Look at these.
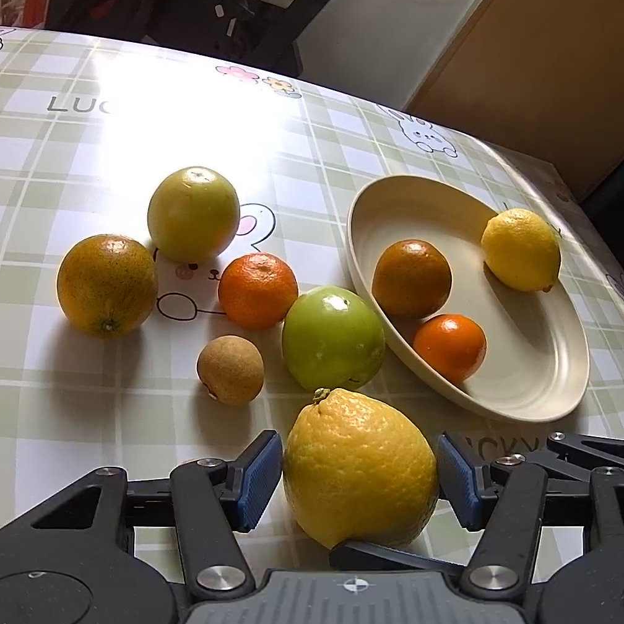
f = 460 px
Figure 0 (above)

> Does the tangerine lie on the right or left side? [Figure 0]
right
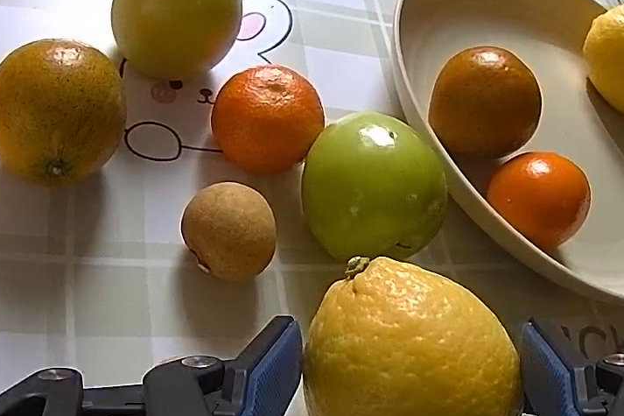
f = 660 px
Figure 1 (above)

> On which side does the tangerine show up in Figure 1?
right
